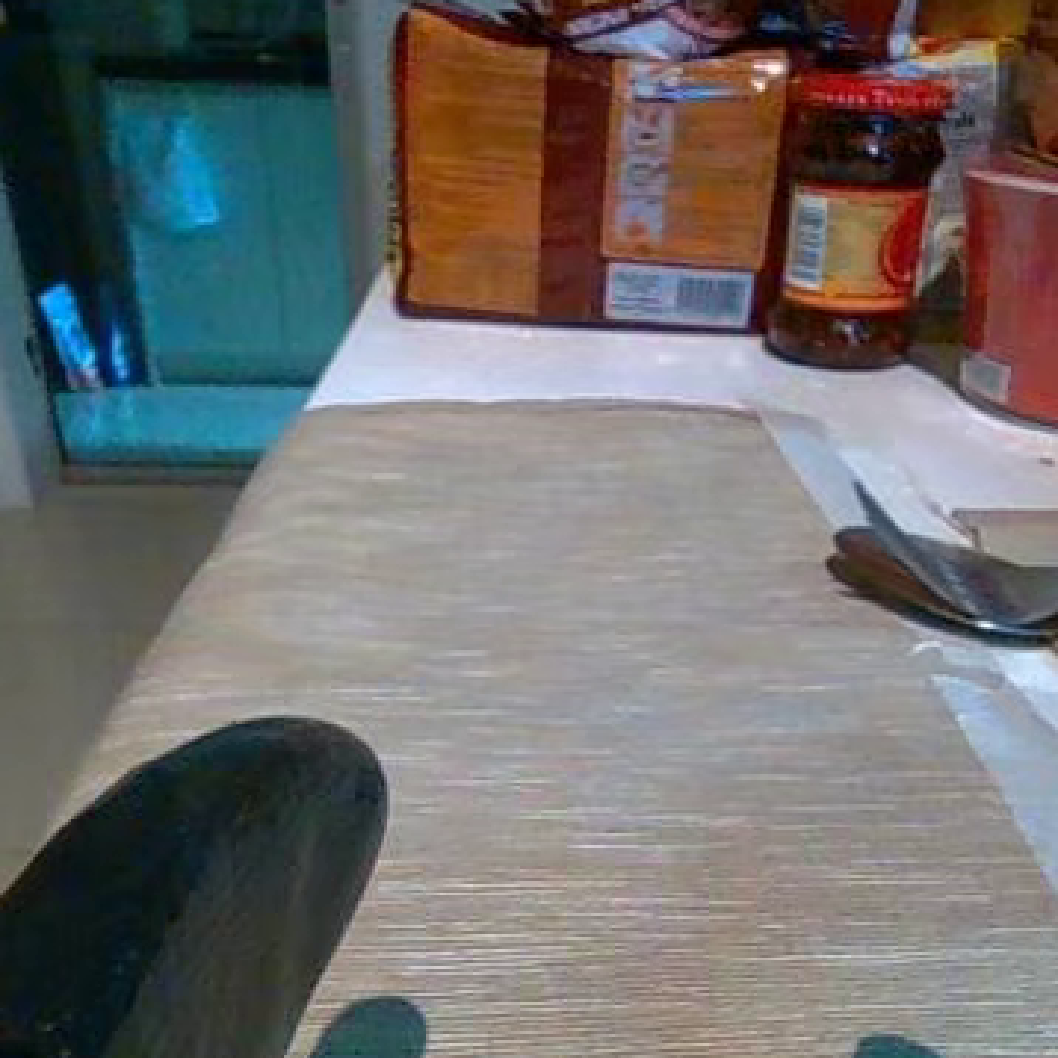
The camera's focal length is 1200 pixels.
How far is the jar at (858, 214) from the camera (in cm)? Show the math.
True size ≈ 10.7 cm
Edges: (842, 368), (873, 74)
Size in pixels = sqrt((873 - 842)^2 + (368 - 74)^2) = 296 px
Distance from the camera = focal length * true size / size in pixels = 1200 * 10.7 / 296 = 43.4 cm
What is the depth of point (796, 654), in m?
0.277
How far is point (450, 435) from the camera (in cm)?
39.5
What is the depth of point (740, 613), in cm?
29.5
